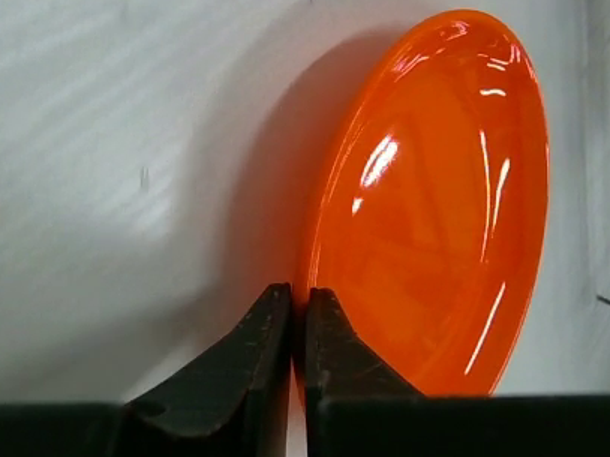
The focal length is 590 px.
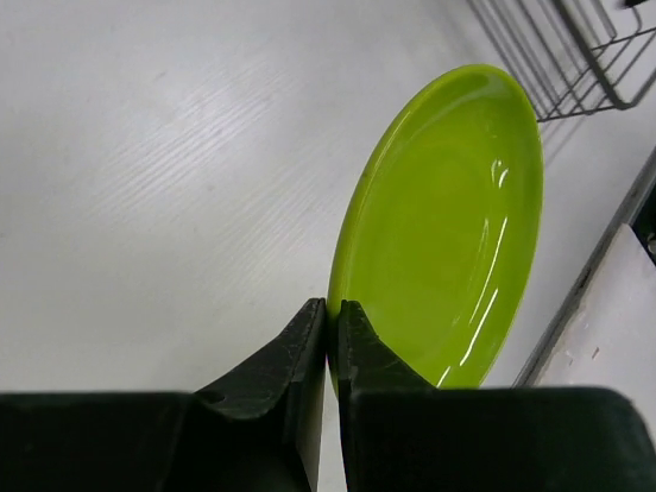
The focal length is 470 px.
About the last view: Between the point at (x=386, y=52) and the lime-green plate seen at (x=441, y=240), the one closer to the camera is the lime-green plate seen at (x=441, y=240).
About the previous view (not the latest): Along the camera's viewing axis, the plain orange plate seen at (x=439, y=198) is 0.197 meters out.
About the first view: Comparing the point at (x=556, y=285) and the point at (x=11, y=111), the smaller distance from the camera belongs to the point at (x=11, y=111).
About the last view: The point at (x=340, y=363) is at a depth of 0.093 meters.
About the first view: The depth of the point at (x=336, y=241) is 0.161 meters.
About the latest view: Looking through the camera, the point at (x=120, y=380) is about 0.310 meters away.
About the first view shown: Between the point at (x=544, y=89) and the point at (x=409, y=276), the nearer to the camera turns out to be the point at (x=409, y=276).
